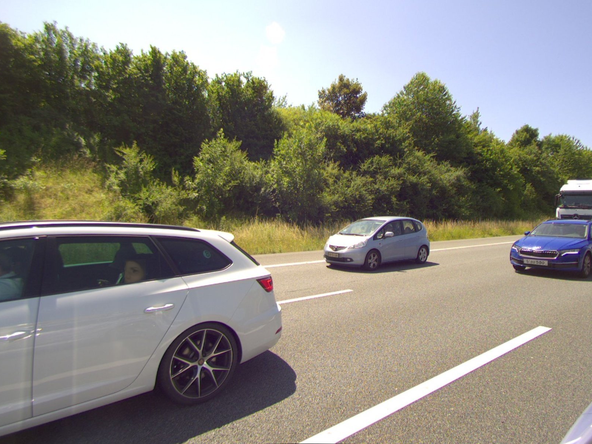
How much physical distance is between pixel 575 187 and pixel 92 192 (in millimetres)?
28621

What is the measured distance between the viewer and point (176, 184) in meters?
21.3

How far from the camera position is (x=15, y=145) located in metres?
18.2

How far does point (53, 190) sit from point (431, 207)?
25.3 m

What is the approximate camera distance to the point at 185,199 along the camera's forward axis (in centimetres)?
2001

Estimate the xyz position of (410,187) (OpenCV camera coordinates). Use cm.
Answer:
(858, -252, 2697)

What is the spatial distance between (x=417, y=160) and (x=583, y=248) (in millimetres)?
21019

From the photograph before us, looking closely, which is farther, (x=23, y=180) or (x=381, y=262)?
(x=23, y=180)

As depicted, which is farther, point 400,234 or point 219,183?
point 219,183

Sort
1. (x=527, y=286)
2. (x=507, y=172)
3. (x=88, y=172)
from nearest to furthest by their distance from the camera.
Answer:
(x=527, y=286) → (x=88, y=172) → (x=507, y=172)

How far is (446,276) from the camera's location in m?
9.08

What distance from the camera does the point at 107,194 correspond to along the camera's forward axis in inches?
701

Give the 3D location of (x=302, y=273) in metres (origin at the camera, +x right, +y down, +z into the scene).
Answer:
(0.17, 1.28, 9.46)

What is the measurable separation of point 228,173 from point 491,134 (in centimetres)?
3614

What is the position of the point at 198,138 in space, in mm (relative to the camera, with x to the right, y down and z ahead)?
(-6239, -5125, 23778)

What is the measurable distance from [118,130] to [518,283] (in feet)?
74.3

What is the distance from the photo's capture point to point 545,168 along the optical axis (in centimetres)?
4748

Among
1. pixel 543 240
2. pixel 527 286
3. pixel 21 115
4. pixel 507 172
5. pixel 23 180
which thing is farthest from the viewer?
pixel 507 172

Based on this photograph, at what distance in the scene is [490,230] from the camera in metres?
27.3

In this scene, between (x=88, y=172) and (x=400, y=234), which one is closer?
(x=400, y=234)

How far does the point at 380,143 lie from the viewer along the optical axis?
28.8 meters

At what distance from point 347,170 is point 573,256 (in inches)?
651

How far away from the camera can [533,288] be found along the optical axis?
757 cm
